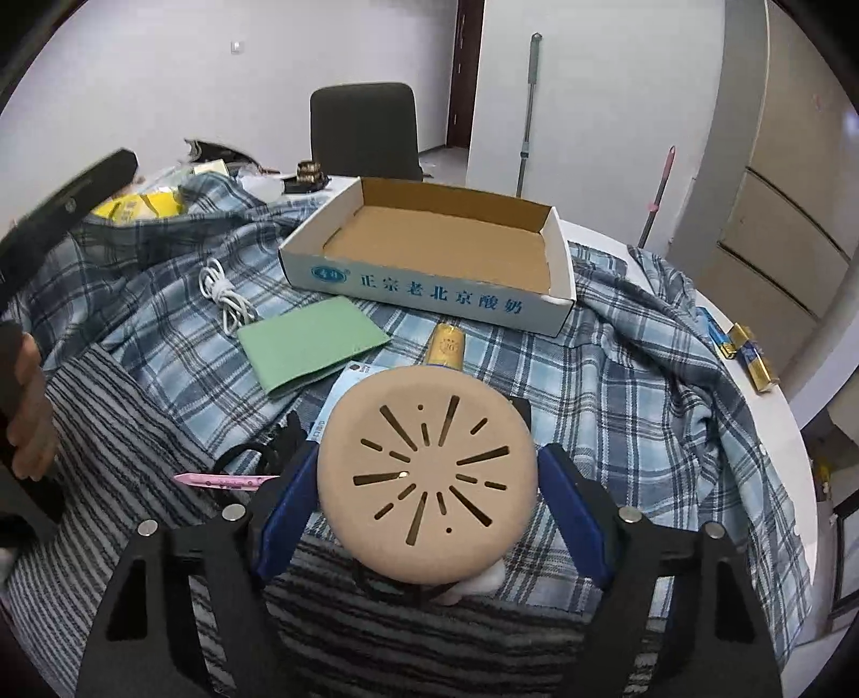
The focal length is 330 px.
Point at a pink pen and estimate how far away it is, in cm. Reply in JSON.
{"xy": [226, 481], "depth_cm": 12.2}
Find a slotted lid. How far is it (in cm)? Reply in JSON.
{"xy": [427, 484], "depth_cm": 10.2}
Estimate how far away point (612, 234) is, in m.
1.183
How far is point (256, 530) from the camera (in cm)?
6.5
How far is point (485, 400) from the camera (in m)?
0.117
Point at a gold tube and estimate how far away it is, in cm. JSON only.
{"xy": [446, 344], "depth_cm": 16.2}
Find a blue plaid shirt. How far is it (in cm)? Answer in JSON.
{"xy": [634, 387], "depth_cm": 21.6}
